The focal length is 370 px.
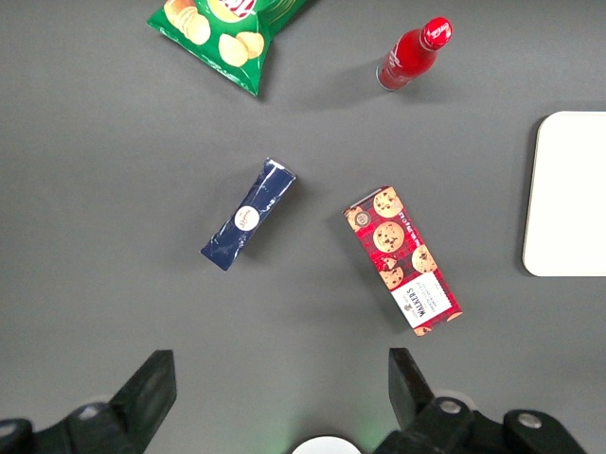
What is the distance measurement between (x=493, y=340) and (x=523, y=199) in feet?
0.78

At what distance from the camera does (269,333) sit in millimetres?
602

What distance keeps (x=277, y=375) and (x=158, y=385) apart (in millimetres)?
521

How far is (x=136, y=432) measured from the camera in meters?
0.12

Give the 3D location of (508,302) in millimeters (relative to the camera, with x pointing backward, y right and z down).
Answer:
(-590, 329, 114)

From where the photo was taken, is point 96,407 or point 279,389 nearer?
point 96,407

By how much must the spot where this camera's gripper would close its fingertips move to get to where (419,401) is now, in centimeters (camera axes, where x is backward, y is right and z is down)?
(5.1, 4.7, 0.0)

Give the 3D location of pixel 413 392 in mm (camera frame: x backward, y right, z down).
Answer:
(-114, 34, 50)

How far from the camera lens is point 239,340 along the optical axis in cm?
60.4

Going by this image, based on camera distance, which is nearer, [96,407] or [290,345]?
[96,407]

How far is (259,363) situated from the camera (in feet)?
2.02

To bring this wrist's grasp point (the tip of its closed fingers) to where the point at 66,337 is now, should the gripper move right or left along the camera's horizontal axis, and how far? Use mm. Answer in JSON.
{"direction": "left", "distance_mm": 379}

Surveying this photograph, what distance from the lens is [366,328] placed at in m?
0.60

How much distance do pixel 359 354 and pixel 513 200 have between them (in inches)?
13.56

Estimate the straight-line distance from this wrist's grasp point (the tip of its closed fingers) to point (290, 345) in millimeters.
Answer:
465

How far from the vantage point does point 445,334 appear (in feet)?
1.98

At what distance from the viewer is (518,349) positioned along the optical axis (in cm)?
61.2

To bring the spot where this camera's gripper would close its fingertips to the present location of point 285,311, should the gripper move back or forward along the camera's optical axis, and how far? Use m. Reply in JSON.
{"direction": "forward", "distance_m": 0.430}

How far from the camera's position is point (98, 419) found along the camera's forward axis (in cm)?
10.2

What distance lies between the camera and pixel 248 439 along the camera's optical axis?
649 mm

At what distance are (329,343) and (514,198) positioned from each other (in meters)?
0.37

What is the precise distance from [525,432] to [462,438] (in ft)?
0.05

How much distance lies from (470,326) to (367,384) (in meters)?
0.20

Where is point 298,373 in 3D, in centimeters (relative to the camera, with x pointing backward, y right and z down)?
(-62.1, -1.2, 23.9)
